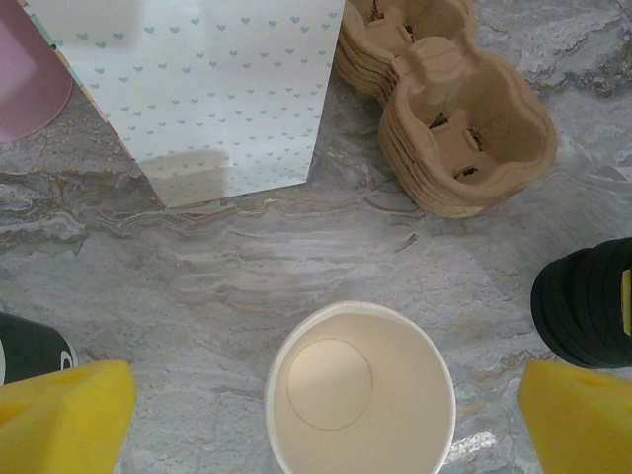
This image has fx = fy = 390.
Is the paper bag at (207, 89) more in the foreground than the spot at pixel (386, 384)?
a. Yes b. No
a

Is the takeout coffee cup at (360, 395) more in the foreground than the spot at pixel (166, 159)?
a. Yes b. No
b

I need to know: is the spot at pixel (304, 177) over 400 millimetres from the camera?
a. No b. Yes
a

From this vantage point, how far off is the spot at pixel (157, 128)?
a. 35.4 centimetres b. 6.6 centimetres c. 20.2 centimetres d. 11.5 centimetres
c

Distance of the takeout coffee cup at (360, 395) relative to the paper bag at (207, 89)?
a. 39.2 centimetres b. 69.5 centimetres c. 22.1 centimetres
c

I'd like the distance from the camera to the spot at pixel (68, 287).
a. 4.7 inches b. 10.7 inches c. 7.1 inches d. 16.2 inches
b

